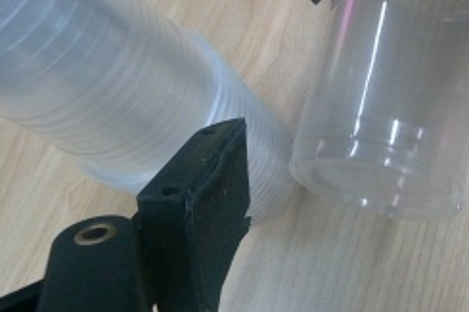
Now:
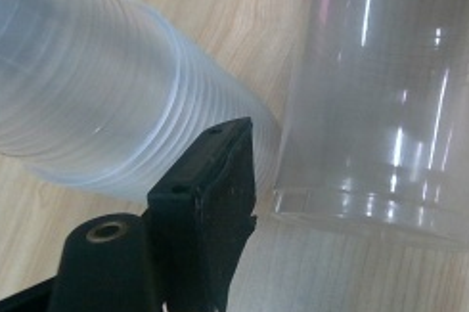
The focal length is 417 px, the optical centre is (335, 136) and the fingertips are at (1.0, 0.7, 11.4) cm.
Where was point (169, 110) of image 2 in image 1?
[209, 121]
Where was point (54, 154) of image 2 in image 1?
[106, 154]
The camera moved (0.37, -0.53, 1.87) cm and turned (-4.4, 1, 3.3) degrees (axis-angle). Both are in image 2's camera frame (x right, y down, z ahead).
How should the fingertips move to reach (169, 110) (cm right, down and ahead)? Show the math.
Match in image 1: (209, 121)
Lens distortion: small
Corrected for the turn = (209, 121) rotated by (4.4, -1, -3.3) degrees = (199, 96)
Shift in x = 199 - 169 = 30 px
Pixels from centre = 199 - 335 = -136 px
Depth = (focal length · move right - pixels from centre · move ahead) / shift = (417 · 0.37 - (-136) · 1.87) / 30 = (154.29 - (-254.32)) / 30 = 408.61 / 30 = 13.6 cm
Right of the camera = (x - centre x) · depth / focal length = (169 - 335) · 13.6 / 417 = -5.4 cm
Down from the camera = (y - centre y) · depth / focal length = (110 - 136) · 13.6 / 417 = -0.8 cm
Offset = (right, down, depth) - fingertips = (-5.4, -0.8, 13.6) - (1.0, 0.7, 11.4) = (-6.4, -1.5, 2.2) cm
Would the fingertips close on that exact spot? no
